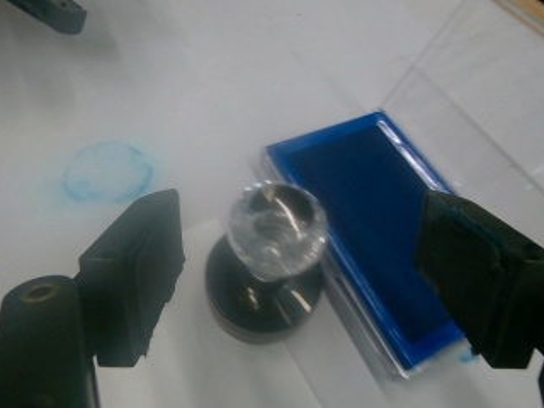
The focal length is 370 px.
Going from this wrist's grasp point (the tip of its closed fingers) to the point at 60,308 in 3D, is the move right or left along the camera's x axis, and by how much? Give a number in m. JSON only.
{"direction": "left", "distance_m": 0.044}

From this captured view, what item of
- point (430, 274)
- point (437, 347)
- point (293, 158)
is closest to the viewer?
point (430, 274)

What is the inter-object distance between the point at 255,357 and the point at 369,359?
5.2 centimetres

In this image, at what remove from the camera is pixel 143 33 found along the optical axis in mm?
282

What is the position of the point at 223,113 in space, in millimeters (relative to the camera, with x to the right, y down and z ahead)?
(-32, -60, 245)

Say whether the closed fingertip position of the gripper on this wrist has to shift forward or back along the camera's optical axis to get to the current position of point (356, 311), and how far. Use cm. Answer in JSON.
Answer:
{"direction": "forward", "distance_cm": 6.1}

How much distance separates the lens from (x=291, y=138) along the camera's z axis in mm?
239

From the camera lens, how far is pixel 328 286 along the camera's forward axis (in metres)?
0.186

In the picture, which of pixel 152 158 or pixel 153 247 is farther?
pixel 152 158

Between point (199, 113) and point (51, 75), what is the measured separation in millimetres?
105

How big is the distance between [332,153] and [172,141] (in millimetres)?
97

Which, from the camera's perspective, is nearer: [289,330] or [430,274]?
[430,274]

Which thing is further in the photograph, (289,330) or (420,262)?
(289,330)

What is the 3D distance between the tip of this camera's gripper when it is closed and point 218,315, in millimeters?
71

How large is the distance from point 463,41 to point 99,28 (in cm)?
30.3

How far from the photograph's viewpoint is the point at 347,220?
192mm

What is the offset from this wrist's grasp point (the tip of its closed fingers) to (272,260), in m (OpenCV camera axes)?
(-0.008, 0.012, 0.011)

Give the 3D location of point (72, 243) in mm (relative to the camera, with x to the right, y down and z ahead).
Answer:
(-100, 20, 185)

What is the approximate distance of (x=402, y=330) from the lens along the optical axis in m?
0.163

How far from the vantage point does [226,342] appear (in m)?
0.167

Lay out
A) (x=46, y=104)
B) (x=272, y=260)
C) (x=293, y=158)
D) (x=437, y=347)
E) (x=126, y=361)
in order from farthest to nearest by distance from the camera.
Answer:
(x=46, y=104) → (x=293, y=158) → (x=437, y=347) → (x=272, y=260) → (x=126, y=361)

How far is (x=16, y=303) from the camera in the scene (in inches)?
2.49

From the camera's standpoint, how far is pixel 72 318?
0.197ft

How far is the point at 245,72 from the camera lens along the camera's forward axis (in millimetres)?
269

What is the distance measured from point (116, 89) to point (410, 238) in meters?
0.208

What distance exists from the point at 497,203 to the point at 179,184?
19.4cm

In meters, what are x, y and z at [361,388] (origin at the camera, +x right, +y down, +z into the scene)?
(0.039, 0.081, 0.162)
